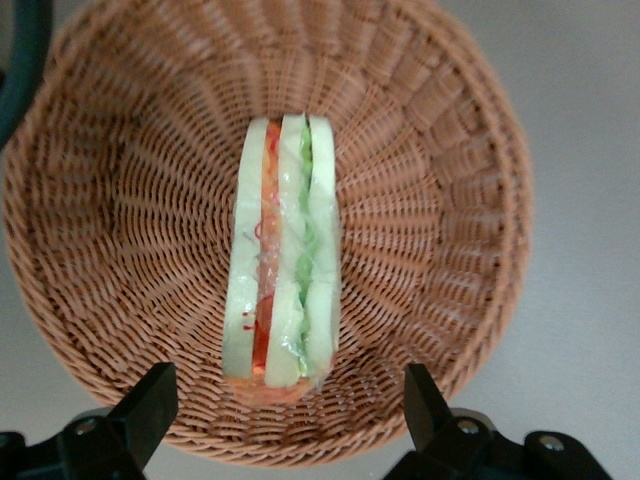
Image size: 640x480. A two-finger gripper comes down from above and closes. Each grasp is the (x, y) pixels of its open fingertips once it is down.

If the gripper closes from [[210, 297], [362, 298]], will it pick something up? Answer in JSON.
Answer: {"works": true}

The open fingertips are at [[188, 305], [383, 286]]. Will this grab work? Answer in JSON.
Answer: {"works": true}

